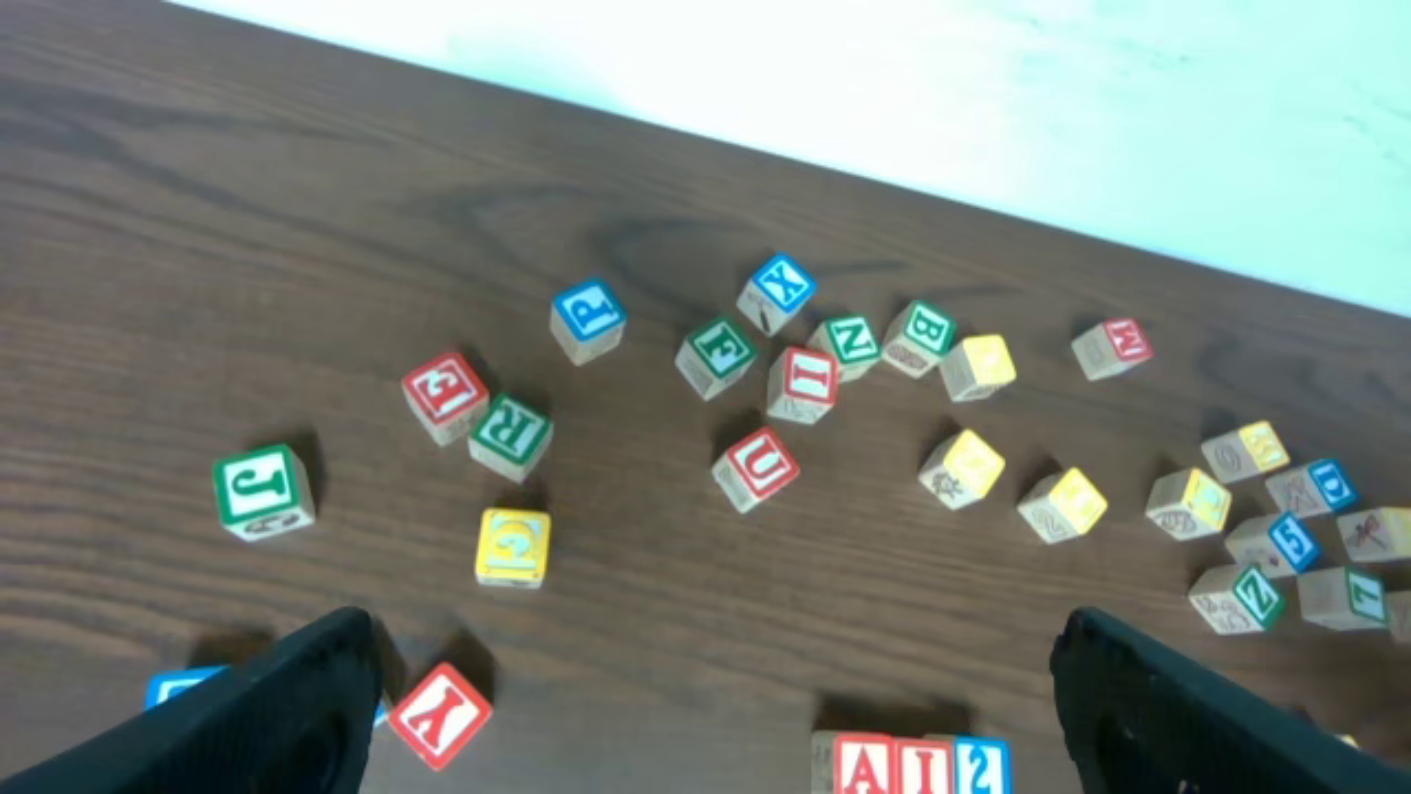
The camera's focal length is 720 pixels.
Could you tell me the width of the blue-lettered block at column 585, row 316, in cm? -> Approx. 3.7 cm
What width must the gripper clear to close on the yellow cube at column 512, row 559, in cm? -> Approx. 3.0 cm
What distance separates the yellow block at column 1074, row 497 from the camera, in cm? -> Approx. 40.9 cm
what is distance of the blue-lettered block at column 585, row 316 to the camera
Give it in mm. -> Approx. 373 mm
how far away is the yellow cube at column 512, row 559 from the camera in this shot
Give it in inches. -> Approx. 12.5 in
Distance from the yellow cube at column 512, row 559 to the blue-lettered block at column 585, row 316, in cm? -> Approx. 12.8 cm
